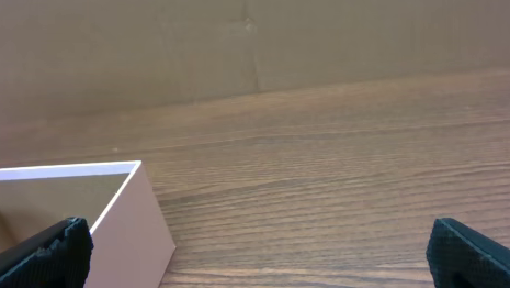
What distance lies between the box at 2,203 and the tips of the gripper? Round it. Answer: 36 cm
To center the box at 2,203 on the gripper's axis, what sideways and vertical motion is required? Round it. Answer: 25 cm to the left, then 16 cm down
